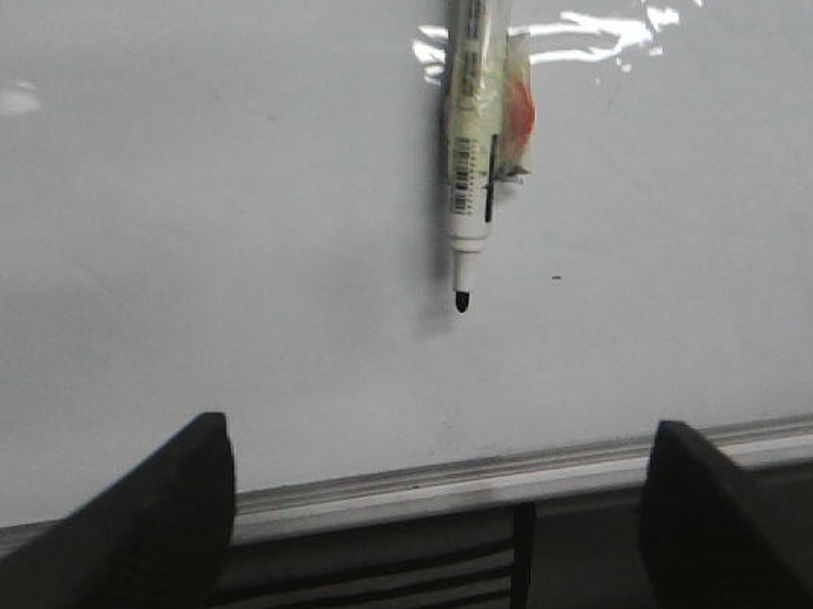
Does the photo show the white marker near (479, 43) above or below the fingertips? above
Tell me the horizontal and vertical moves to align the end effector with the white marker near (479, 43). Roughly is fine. right by 13 mm and up by 53 mm
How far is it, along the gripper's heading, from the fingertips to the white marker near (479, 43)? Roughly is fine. around 133 mm
